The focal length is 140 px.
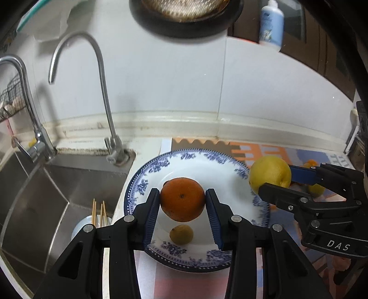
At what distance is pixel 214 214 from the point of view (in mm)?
83

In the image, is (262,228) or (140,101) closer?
(262,228)

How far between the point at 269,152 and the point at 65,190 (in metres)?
0.604

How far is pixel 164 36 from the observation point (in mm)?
209

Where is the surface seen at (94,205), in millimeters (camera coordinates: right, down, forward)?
(-249, 141, 327)

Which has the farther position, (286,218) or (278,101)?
(278,101)

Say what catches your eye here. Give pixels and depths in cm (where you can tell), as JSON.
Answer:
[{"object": "tiled wall", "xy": [172, 80], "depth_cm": 27.4}, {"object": "pan", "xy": [184, 16]}, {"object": "blue-and-white plate", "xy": [232, 165], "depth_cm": 25.3}, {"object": "steel sink", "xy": [41, 195]}, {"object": "small yellow fruit", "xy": [181, 234], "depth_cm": 14.4}]

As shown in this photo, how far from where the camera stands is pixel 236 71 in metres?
0.251

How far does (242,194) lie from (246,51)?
0.288 m

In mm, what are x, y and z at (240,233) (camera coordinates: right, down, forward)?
(30, 40, 62)

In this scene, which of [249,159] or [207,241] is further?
[249,159]

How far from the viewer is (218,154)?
0.274 metres

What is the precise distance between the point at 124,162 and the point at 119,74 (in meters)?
0.202

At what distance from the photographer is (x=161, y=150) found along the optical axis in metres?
0.299

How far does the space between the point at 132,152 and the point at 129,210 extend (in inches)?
6.30

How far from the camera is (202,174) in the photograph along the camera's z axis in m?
0.244

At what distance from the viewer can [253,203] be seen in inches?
7.47

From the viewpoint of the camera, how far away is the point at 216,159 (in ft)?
0.876
